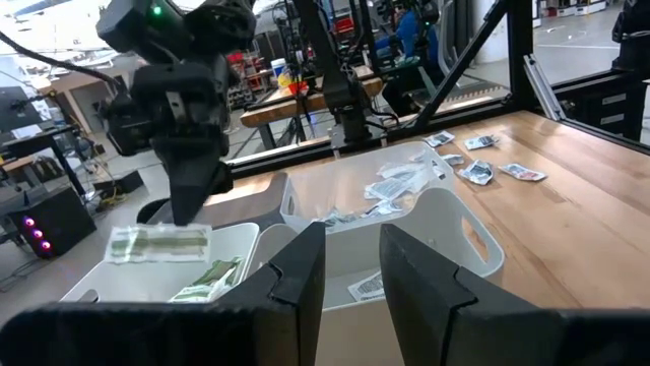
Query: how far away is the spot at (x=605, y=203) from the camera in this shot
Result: Around 0.363 metres.
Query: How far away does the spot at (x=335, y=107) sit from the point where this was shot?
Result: Around 0.709 metres.
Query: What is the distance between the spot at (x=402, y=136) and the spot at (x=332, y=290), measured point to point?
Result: Around 0.520 metres.
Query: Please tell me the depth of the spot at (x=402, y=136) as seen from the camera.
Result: Around 0.786 metres.
